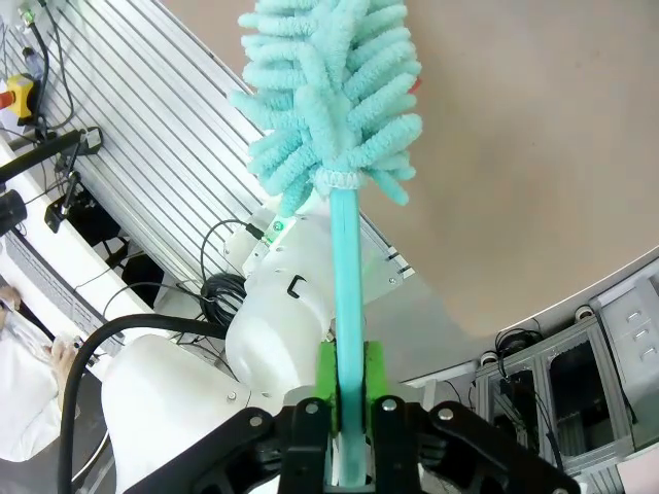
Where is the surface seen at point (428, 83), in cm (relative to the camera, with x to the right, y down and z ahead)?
(9.5, -15.2, 29.5)

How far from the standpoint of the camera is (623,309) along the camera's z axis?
100.9 cm

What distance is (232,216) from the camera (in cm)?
54.3

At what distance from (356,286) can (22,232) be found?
80.6 centimetres

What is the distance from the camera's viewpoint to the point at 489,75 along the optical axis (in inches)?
10.63

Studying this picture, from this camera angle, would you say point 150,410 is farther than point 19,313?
No

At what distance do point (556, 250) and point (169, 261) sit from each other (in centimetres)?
59.9

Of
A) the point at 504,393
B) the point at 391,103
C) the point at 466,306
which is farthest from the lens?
the point at 504,393

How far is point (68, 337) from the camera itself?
721 mm

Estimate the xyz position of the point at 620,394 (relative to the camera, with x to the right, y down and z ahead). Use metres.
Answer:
(0.949, 0.432, 0.856)

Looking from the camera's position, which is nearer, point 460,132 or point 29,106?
point 460,132

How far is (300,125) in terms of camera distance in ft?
0.368

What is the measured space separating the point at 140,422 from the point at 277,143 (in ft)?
0.871

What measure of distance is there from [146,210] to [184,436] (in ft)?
1.424

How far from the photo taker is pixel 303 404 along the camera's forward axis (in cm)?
10.2

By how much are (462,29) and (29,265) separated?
2.871 feet

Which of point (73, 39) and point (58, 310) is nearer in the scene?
point (73, 39)

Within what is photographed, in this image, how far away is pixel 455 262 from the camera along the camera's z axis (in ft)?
1.261

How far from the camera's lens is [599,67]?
22.1 centimetres

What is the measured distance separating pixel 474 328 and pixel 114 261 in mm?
601

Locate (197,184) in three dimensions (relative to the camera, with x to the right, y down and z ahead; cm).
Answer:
(-18.1, -10.8, 52.9)

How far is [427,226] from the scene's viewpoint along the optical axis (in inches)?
14.77

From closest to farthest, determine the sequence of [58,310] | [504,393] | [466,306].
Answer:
[466,306]
[58,310]
[504,393]
